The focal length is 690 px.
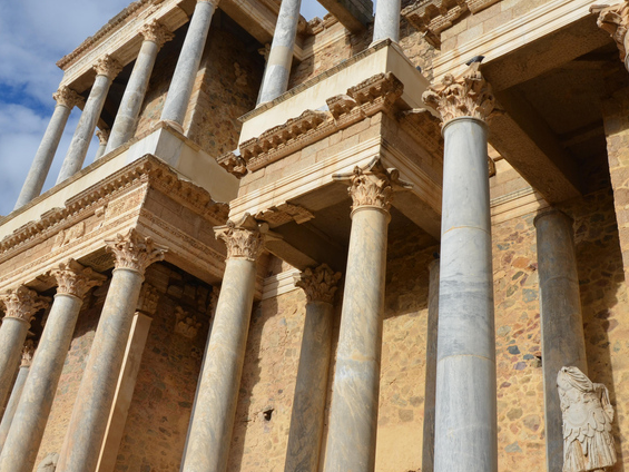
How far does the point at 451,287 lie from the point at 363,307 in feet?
6.23

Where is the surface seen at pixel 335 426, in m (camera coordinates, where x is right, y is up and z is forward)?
(0.24, -2.16, 7.89)

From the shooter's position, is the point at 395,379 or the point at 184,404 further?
the point at 184,404

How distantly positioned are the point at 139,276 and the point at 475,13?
24.1 ft

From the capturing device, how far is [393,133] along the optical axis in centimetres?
966

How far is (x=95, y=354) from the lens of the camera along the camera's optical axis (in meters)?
11.6

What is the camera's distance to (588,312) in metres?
9.08

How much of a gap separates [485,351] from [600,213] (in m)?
4.18

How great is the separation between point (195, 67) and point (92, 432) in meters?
7.79

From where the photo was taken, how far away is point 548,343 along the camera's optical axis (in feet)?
28.9

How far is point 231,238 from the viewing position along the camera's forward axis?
10.7 meters

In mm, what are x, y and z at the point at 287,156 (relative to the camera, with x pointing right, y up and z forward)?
(-414, 1242, 10785)

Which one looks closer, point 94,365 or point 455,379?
point 455,379

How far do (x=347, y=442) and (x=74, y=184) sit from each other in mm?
9825

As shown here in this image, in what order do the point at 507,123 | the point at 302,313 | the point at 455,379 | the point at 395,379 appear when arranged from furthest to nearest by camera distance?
the point at 302,313 → the point at 395,379 → the point at 507,123 → the point at 455,379

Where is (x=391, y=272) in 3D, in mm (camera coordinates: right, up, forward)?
(1354, -635, 12156)

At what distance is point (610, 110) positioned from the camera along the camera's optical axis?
8104 mm

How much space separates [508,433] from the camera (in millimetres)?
9234

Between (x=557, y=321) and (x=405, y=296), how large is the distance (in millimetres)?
3347

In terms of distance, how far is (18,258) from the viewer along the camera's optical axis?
15562mm

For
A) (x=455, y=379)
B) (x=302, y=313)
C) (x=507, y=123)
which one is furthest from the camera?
(x=302, y=313)

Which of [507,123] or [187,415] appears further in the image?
[187,415]

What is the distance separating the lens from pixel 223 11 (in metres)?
17.6
